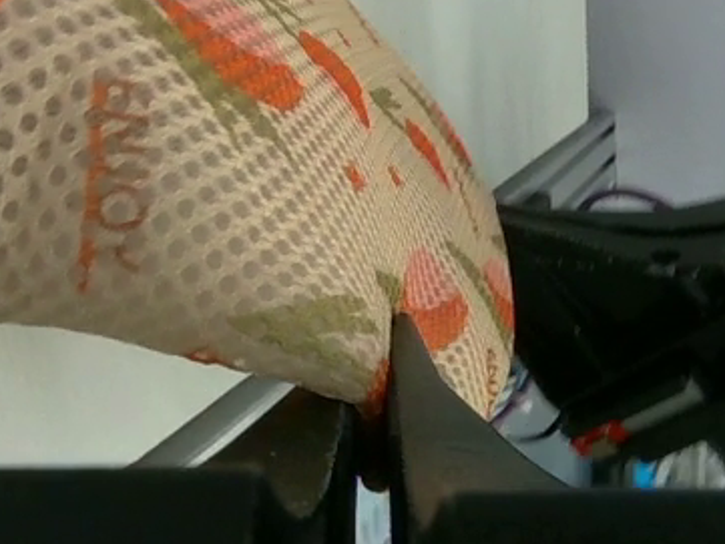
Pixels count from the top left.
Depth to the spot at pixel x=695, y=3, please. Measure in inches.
The camera is 25.6 inches from the spot at pixel x=695, y=3.
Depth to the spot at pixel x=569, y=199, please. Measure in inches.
The camera is 24.9 inches from the spot at pixel x=569, y=199.
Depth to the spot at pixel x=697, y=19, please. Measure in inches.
The camera is 25.8 inches from the spot at pixel x=697, y=19.
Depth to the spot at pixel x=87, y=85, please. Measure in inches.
The camera is 3.3 inches from the spot at pixel x=87, y=85.
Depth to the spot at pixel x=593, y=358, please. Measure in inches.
The camera is 10.1 inches from the spot at pixel x=593, y=358.
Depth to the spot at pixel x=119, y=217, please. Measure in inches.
The camera is 3.4 inches from the spot at pixel x=119, y=217.
